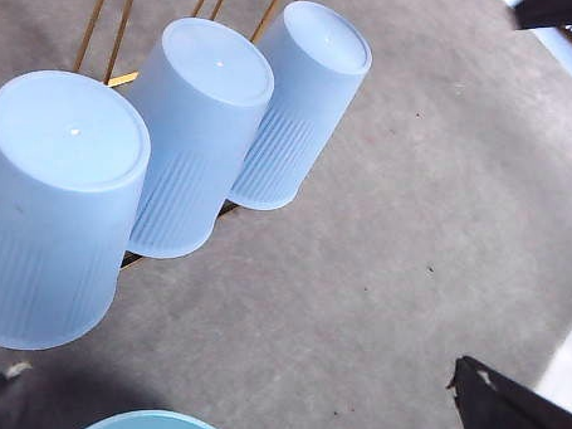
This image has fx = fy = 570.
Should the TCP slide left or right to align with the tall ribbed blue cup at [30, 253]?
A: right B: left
B
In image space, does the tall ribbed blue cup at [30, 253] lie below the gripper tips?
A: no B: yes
A
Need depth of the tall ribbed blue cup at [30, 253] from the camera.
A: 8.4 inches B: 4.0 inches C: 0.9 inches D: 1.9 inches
A
